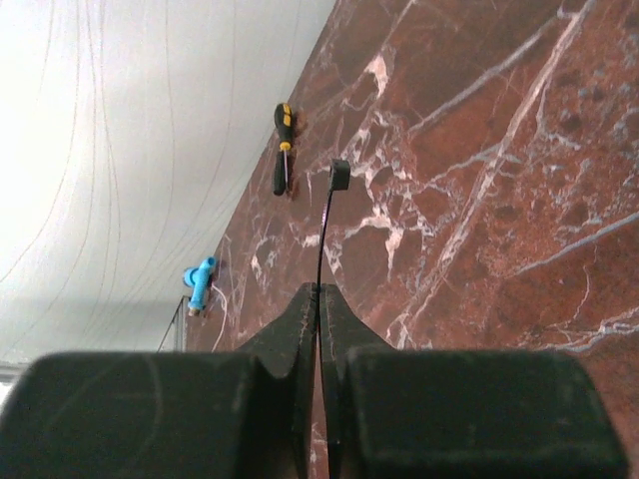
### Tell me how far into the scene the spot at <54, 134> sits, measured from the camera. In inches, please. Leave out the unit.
24.0

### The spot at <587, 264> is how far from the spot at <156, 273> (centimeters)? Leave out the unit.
78.4

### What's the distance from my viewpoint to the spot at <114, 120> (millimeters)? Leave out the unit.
620

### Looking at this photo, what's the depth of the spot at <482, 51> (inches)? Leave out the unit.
10.7

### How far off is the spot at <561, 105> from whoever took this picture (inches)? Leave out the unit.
8.2

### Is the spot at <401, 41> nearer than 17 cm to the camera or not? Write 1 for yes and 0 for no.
0

